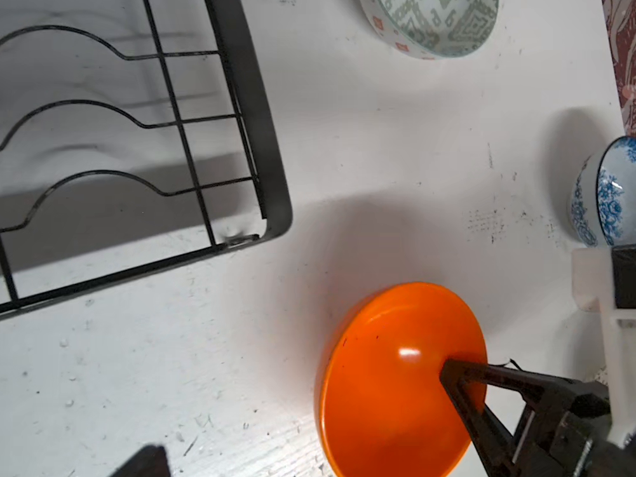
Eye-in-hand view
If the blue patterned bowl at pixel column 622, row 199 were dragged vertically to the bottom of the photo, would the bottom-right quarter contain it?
yes
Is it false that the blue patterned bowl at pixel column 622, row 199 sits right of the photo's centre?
no
